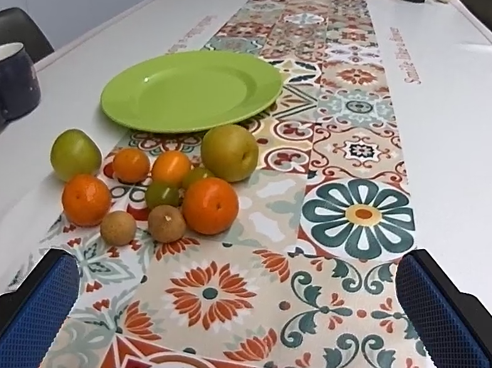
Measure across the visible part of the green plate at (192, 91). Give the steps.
Real size: about 21.6 cm
Edge pixels: (100, 99), (281, 84)
Apparent size = sqrt((281 - 100)^2 + (99 - 84)^2) = 182 px
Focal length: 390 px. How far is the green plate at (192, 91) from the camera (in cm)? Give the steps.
Distance = focal length * real size / apparent size = 390 * 21.6 / 182 = 46.3 cm
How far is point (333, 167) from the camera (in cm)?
34.4
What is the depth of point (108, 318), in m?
0.219
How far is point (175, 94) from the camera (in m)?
0.467
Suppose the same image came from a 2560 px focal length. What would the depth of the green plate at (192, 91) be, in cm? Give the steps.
Distance = focal length * real size / apparent size = 2560 * 21.6 / 182 = 303.8 cm
